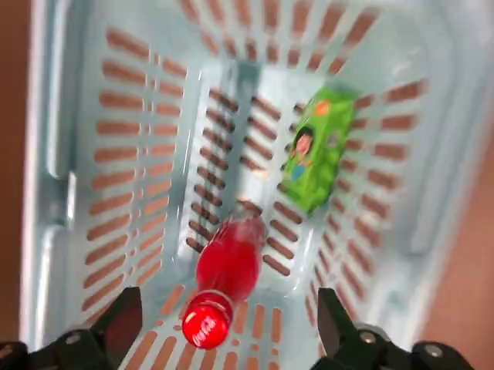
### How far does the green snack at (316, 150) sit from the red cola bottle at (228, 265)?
Approx. 13.9 centimeters.

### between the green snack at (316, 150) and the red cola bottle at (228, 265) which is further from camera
The green snack.

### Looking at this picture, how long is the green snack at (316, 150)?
Approx. 12.0 centimeters.

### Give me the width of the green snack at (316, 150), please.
Approx. 5.0 centimeters.

